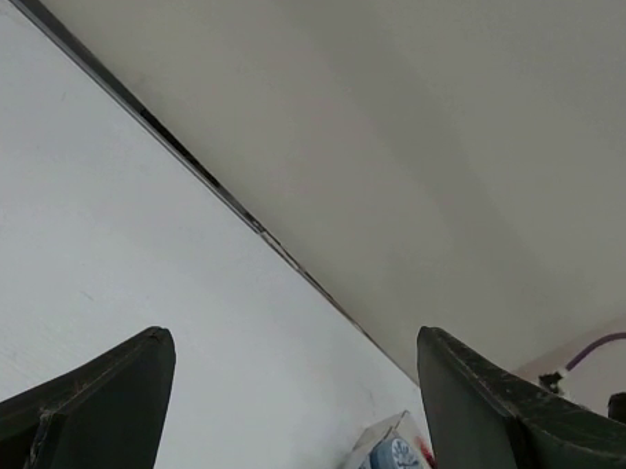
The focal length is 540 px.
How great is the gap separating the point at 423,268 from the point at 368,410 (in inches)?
9.40

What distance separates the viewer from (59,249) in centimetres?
43.4

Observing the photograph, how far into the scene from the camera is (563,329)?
3.065 feet

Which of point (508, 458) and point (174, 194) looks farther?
point (174, 194)

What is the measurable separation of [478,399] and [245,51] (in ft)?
1.982

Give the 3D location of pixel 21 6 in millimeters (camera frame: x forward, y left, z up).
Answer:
(572, 301, 235)

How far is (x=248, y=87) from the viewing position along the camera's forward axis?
2.168 feet

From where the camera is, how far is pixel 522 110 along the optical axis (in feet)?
2.279

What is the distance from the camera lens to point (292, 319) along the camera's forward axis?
0.692 m

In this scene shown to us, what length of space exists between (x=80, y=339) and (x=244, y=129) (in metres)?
0.370

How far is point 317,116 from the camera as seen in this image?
0.686 m

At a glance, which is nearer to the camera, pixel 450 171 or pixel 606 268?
pixel 450 171

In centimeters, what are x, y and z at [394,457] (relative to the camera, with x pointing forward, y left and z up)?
(55.3, -8.6, -23.6)

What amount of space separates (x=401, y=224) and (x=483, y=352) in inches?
13.30

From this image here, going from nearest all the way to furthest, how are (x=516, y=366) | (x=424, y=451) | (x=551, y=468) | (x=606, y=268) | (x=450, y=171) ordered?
(x=551, y=468)
(x=424, y=451)
(x=450, y=171)
(x=606, y=268)
(x=516, y=366)

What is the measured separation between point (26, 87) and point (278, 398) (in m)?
0.392

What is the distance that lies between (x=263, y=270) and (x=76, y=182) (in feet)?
0.892

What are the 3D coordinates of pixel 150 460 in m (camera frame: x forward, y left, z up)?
(0.122, 0.038, -0.053)

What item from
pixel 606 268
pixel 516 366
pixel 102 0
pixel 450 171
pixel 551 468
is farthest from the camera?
pixel 516 366

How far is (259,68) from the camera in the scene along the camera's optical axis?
648mm

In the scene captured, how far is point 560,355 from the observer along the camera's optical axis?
96.3cm

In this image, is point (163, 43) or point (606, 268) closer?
point (163, 43)

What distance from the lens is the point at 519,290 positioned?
2.875ft
